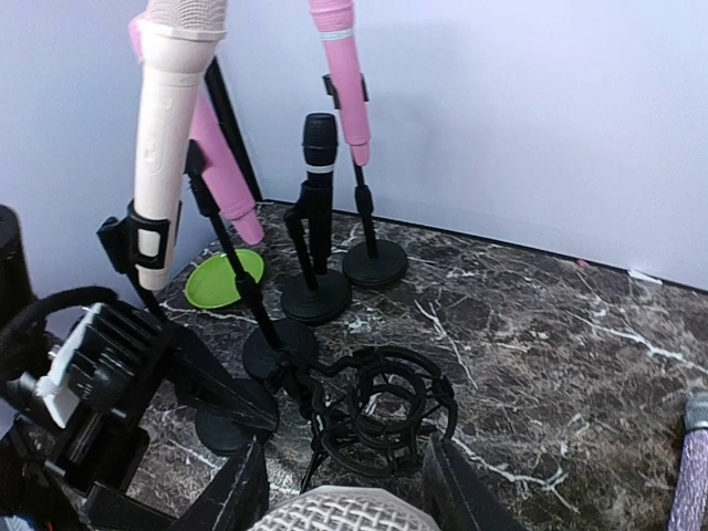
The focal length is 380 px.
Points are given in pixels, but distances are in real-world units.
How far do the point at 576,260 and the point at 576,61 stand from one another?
1.061 ft

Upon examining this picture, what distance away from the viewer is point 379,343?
1.665 ft

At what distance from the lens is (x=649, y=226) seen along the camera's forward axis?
0.459 metres

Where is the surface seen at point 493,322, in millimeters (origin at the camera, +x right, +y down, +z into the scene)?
(209, 78, 495)

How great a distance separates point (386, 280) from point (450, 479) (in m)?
0.509

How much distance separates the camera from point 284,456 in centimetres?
40.3

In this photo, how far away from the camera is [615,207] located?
0.479 m

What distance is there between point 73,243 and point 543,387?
753 mm

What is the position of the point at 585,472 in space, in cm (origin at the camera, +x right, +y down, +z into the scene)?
(26.3, 22.4, 31.2)

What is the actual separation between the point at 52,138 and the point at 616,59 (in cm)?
84.1

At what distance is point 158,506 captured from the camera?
14.29 inches

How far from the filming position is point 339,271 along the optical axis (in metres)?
0.629

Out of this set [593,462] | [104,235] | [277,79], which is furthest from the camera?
[277,79]

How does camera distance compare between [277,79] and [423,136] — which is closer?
[423,136]

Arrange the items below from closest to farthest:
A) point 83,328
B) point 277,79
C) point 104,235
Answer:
1. point 83,328
2. point 104,235
3. point 277,79

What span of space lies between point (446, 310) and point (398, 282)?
0.303 ft

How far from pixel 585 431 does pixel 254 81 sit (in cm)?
80.0

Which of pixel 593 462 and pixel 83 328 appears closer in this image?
pixel 83 328

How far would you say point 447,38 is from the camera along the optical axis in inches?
18.12

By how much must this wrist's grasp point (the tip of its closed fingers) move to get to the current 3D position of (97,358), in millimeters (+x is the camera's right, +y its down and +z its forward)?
(-86, -20, 18)

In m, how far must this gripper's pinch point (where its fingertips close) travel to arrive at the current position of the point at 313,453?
0.347

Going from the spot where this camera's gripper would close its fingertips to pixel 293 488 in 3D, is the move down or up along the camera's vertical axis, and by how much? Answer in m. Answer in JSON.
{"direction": "down", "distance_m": 0.195}

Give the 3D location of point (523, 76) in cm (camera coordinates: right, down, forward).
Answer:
(24.9, -26.2, 44.0)

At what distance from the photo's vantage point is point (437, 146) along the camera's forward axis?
58.6 centimetres

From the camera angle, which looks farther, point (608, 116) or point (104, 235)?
point (608, 116)

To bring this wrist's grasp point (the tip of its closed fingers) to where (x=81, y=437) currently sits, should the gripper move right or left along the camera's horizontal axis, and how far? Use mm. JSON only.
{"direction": "left", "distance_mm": 131}

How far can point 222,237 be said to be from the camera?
384mm
